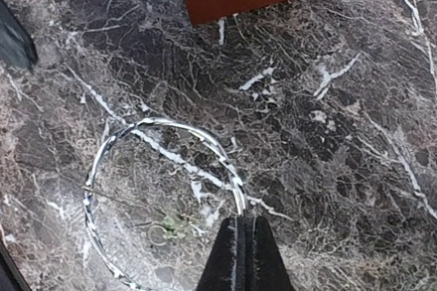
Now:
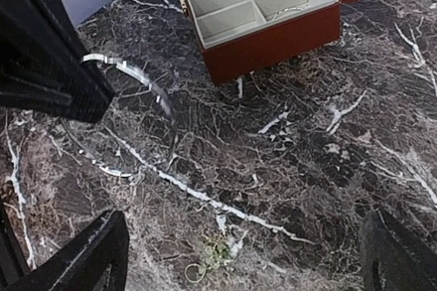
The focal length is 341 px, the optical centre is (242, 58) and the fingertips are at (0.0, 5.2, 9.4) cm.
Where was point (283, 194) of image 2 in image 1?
[263, 163]
